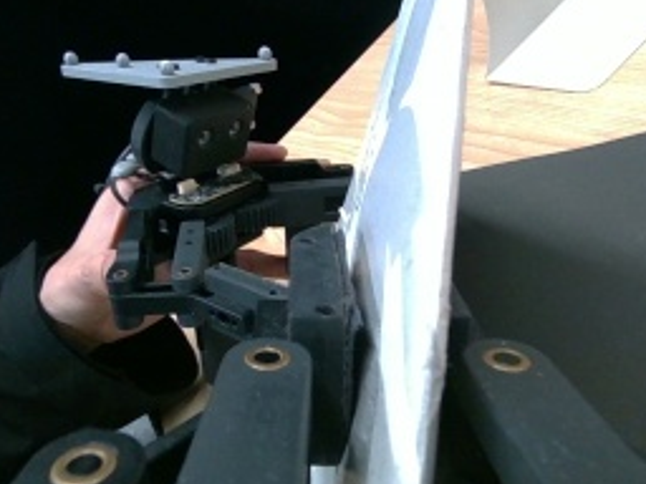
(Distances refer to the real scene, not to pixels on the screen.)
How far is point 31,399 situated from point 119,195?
15.9 cm

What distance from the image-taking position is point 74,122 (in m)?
1.05

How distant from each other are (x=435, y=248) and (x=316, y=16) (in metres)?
1.12

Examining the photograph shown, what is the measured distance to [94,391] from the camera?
13.01 inches

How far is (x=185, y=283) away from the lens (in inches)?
7.49

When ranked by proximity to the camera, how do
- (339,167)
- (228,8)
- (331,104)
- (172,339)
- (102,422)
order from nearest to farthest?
(339,167) < (102,422) < (172,339) < (331,104) < (228,8)

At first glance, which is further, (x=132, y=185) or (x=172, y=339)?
(x=172, y=339)

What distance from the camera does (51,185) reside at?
42.54 inches

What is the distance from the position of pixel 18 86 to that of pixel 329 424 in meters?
1.12

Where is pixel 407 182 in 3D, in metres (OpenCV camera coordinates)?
(0.014, -0.010, 0.091)

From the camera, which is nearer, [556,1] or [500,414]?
[500,414]

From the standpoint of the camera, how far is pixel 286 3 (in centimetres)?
107.5

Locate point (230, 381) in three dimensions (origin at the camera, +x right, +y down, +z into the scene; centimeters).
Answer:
(-1.2, 1.8, 7.0)

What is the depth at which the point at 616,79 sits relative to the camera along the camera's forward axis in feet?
0.89

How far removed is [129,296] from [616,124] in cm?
22.1

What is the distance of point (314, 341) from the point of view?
8.3 centimetres

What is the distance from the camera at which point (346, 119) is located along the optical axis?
47.4 centimetres
